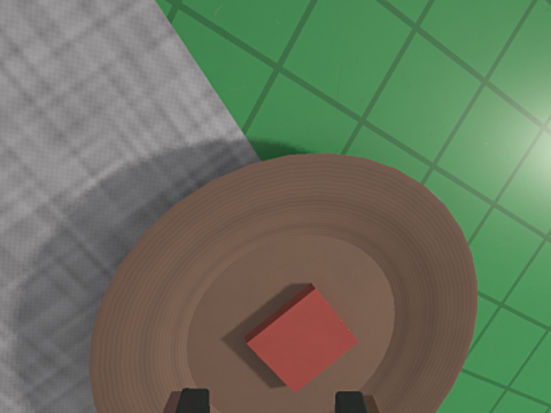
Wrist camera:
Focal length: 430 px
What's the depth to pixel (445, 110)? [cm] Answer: 23 cm
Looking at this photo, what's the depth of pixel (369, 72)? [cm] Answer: 21 cm
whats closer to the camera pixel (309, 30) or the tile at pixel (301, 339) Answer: Pixel (309, 30)
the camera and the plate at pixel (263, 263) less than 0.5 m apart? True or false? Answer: True
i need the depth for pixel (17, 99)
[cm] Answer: 17 cm
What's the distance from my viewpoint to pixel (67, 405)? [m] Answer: 0.22 m
